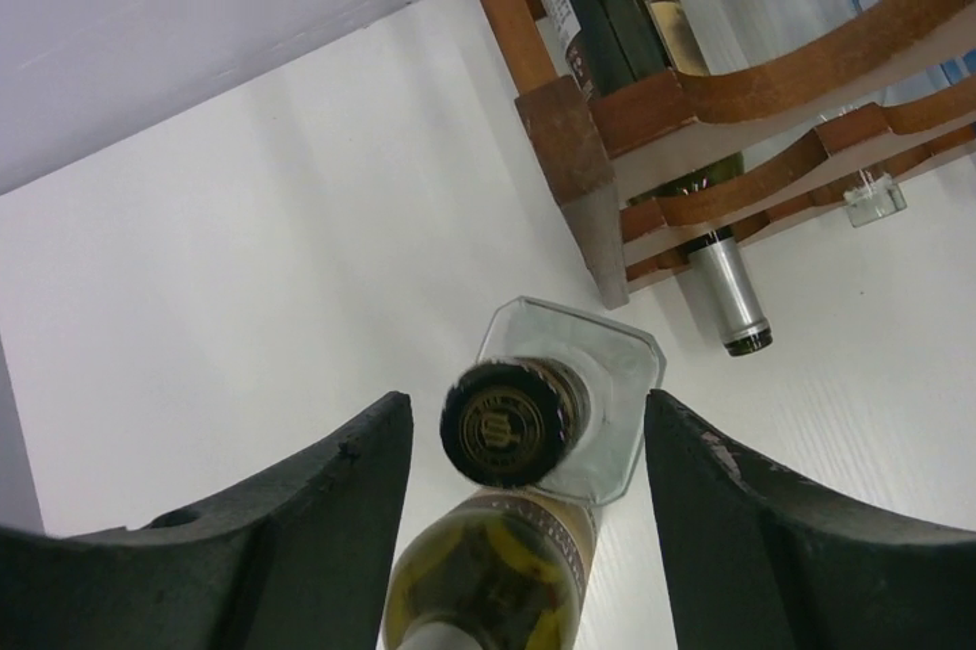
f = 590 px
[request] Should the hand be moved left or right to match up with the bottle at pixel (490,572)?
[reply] Left.
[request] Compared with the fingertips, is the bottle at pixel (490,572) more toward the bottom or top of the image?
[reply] Bottom.
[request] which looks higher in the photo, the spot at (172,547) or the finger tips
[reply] The finger tips.
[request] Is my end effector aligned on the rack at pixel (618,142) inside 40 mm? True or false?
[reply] False.
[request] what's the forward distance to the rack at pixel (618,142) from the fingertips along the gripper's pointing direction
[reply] 4 cm.
